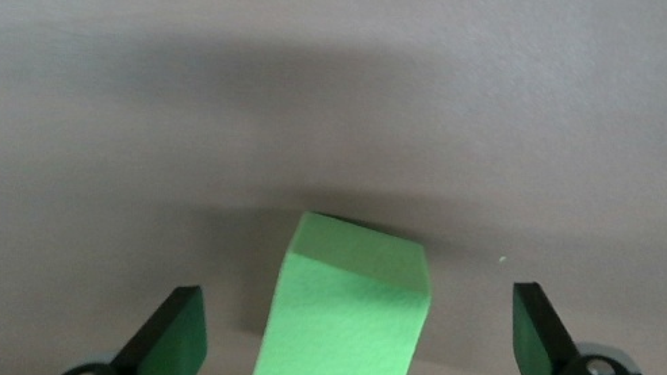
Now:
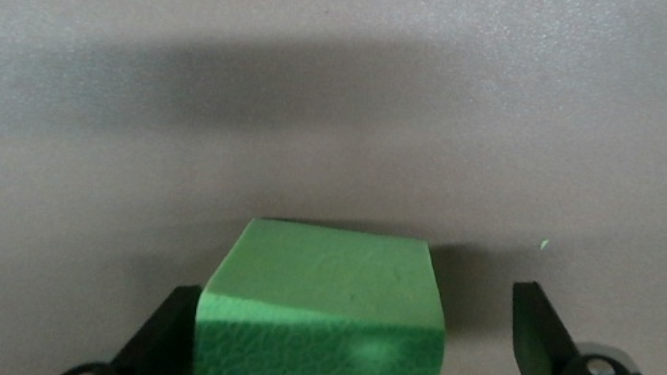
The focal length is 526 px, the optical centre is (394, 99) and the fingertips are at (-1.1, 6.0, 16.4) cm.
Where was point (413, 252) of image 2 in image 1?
[413, 249]
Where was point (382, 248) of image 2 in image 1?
[392, 243]
